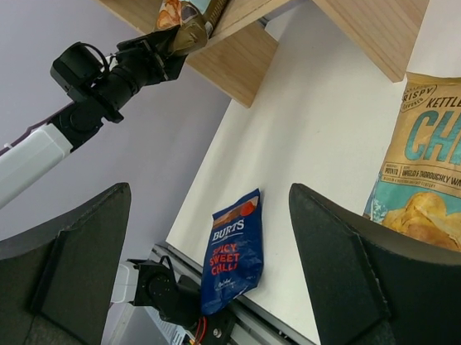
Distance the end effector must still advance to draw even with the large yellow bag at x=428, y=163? about 9.7 cm
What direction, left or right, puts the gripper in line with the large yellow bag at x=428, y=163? right
